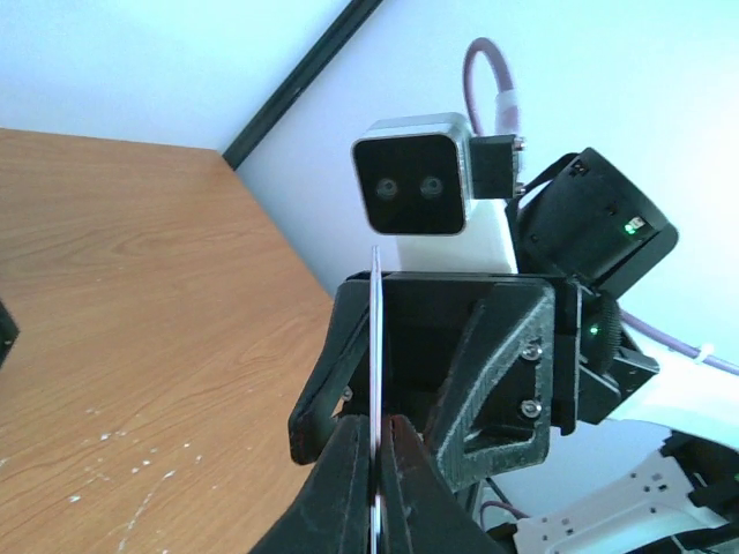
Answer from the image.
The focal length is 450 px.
* **point (189, 255) distance from lens (meters):** 0.633
* **point (659, 42) depth value (meters):** 0.649
* **depth of point (125, 74) (meters):** 0.592
* **point (706, 121) camera depth (meters):** 0.647
* **measured depth of point (497, 293) (meters):** 0.157
* **point (656, 319) depth from viewpoint (meters):** 0.715
* **point (417, 42) distance from viewpoint (meters):** 0.767
